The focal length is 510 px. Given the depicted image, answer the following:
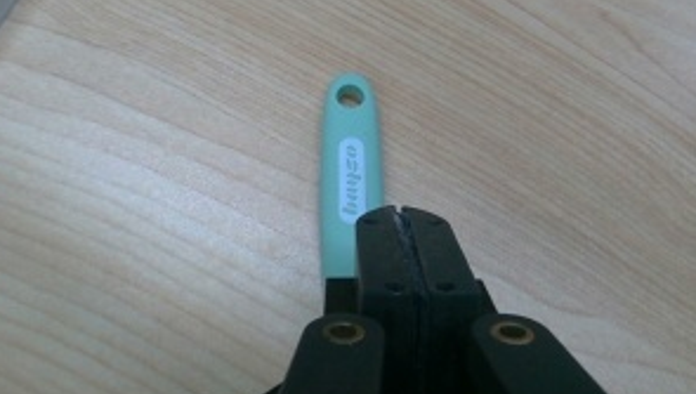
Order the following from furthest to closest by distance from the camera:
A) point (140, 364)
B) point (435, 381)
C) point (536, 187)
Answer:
point (536, 187) > point (140, 364) > point (435, 381)

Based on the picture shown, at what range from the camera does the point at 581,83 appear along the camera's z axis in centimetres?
16.0

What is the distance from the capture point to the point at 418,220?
0.10 meters

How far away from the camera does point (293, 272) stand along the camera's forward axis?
0.14 meters

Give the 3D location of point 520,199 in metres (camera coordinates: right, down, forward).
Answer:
(0.050, 0.001, 0.147)

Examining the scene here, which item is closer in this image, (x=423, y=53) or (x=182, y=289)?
(x=182, y=289)

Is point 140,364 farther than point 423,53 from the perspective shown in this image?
No

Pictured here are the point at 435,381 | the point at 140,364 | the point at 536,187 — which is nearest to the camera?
the point at 435,381

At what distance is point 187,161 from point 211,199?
1.3cm

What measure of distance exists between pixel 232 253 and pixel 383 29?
0.08 metres

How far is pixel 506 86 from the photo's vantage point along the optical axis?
0.16 meters

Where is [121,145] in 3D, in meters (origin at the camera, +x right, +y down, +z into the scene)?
(-0.064, -0.015, 0.147)

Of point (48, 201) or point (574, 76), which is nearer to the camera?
point (48, 201)

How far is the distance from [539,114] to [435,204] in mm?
44

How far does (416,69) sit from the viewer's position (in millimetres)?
159

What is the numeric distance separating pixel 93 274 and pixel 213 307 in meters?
0.03

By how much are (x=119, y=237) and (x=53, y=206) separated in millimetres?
21

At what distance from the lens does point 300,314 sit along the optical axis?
134 mm

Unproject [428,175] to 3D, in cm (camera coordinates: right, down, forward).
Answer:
(2.3, -0.6, 14.8)

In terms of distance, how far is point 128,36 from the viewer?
0.518ft

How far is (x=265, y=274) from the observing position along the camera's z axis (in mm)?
137

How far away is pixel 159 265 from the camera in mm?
137
